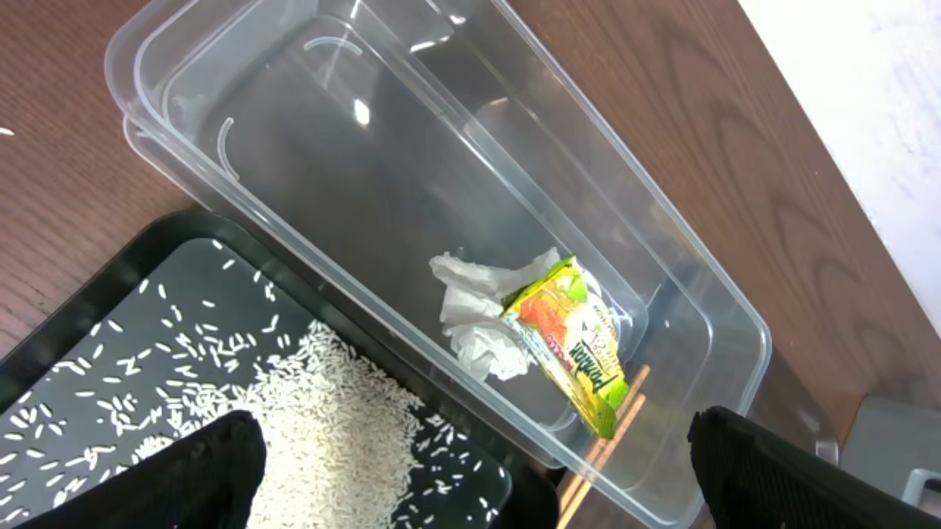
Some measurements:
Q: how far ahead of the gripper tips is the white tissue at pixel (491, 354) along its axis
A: around 14.5 centimetres
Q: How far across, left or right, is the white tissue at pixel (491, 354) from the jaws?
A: 1.0 centimetres right
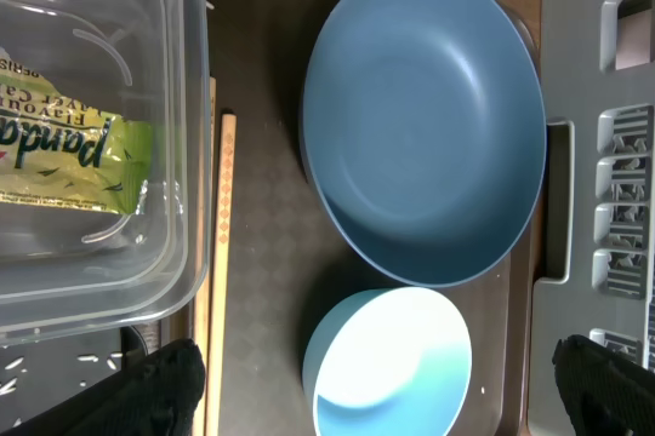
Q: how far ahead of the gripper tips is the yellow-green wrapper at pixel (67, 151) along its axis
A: around 8.8 centimetres
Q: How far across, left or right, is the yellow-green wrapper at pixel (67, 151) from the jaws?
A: 12.9 centimetres left
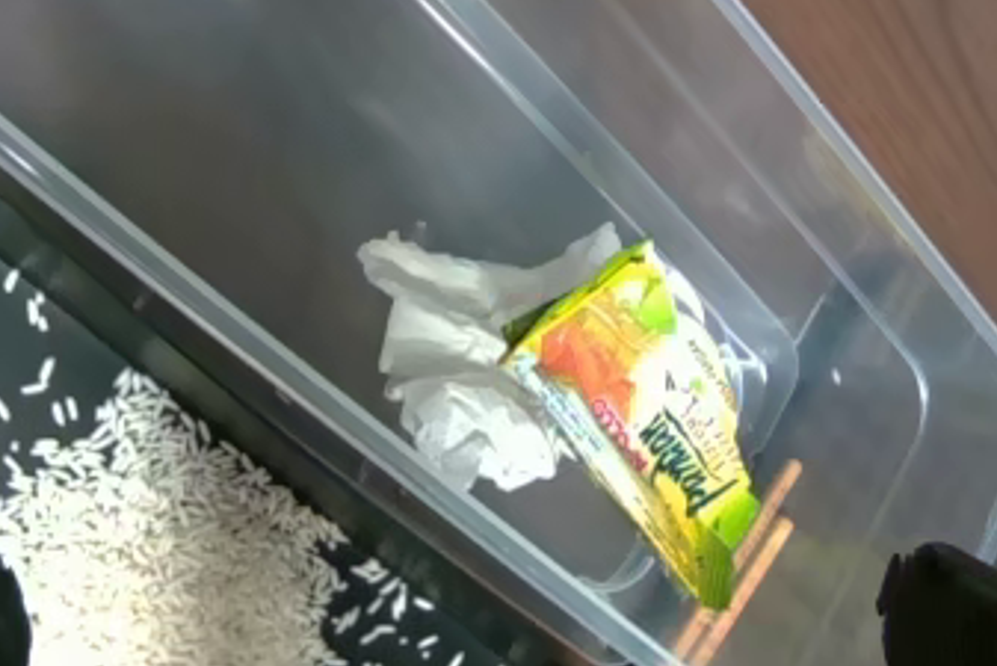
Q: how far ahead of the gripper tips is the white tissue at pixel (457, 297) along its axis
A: around 17.4 centimetres
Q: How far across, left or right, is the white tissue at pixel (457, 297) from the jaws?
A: 0.3 centimetres right
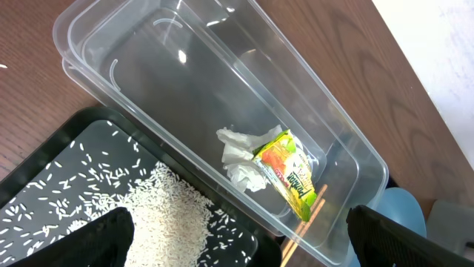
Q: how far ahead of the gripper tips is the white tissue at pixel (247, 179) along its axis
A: around 14.5 centimetres
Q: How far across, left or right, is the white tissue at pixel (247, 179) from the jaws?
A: 1.0 centimetres right
